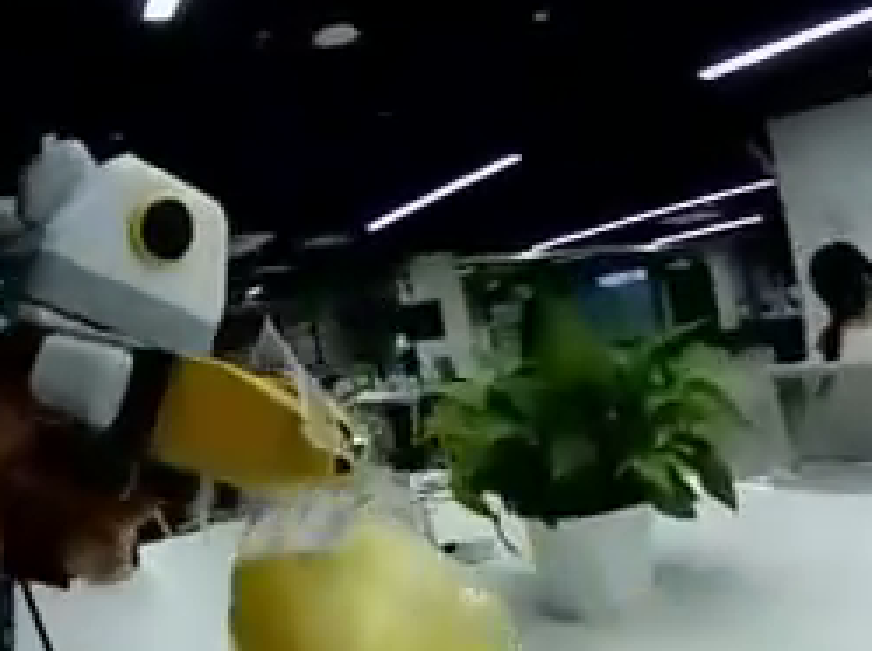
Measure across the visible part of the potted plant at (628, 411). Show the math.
Actual size ≈ 28.4 cm
Endpoints: (519, 517), (698, 345)
Size in pixels = √((698 − 519)² + (517 − 345)²) = 248 px
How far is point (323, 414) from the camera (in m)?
0.159
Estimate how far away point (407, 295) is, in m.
5.908
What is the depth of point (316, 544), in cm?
13.6
